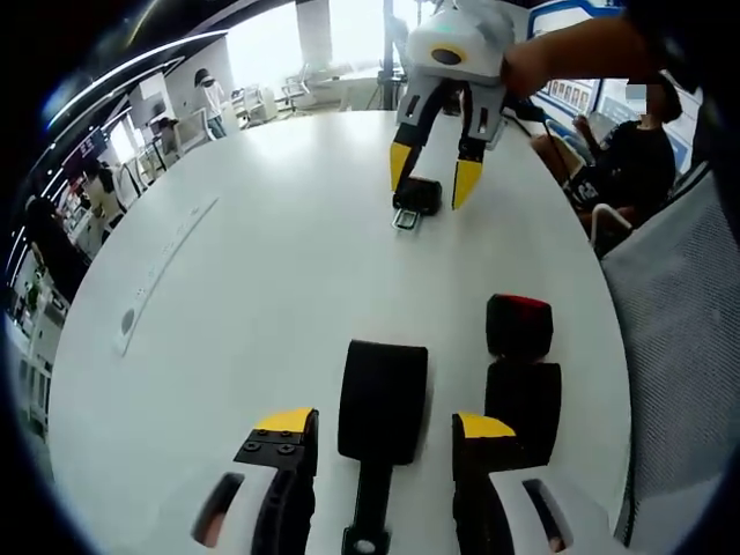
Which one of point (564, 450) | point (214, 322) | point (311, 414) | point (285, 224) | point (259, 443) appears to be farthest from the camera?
point (285, 224)

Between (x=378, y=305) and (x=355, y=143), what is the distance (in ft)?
1.086

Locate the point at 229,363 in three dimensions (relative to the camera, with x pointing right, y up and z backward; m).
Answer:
(-0.129, -0.057, -0.174)

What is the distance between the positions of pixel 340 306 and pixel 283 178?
0.820ft

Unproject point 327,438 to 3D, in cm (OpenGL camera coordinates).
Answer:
(-3.7, -9.7, -14.5)

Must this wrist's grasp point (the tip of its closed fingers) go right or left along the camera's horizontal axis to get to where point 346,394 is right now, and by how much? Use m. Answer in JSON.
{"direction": "left", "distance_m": 0.024}

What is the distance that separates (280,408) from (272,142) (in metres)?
0.528

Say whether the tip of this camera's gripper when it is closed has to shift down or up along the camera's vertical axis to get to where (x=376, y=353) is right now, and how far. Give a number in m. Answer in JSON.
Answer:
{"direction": "up", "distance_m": 0.024}

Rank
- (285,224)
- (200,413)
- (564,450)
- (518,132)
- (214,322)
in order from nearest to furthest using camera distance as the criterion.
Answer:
(564,450) < (200,413) < (214,322) < (285,224) < (518,132)

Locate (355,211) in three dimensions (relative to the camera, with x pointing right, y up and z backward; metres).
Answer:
(-0.029, 0.097, -0.265)

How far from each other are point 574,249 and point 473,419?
0.871 ft

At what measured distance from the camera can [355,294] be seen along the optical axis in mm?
206

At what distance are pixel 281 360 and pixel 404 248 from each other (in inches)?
5.89

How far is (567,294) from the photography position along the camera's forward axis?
0.651ft

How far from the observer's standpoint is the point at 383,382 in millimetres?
139

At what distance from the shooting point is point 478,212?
0.858ft

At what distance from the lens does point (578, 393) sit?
147 millimetres

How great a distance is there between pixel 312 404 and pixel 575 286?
0.899 ft

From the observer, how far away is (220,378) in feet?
0.546

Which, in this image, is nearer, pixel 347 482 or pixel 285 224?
pixel 347 482

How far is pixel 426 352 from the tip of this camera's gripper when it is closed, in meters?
0.048

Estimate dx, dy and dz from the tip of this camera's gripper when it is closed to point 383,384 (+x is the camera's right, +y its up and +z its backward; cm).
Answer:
(-0.2, 0.7, -2.3)

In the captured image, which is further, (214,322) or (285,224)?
(285,224)

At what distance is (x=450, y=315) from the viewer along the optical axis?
0.193 meters

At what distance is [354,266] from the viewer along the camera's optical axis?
222 mm

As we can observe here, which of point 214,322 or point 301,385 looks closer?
point 301,385

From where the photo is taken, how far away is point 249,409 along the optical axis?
15.4 centimetres
